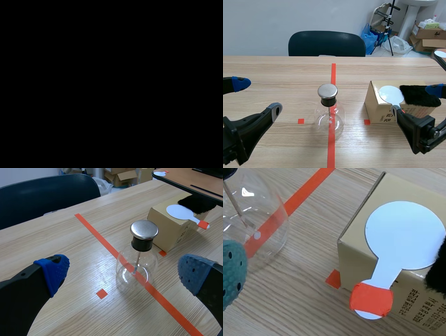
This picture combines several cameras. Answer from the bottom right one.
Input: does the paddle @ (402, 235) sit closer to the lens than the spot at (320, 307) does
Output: Yes.
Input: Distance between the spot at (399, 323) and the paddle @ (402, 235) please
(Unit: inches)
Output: Estimated: 4.7in.
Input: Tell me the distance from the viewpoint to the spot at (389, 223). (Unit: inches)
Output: I'd estimate 8.9in.
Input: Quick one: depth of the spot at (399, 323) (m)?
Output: 0.287m, roughly.
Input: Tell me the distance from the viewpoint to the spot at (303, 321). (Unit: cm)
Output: Approximately 29.9cm.
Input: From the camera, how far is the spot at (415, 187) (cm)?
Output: Estimated at 24.3cm.
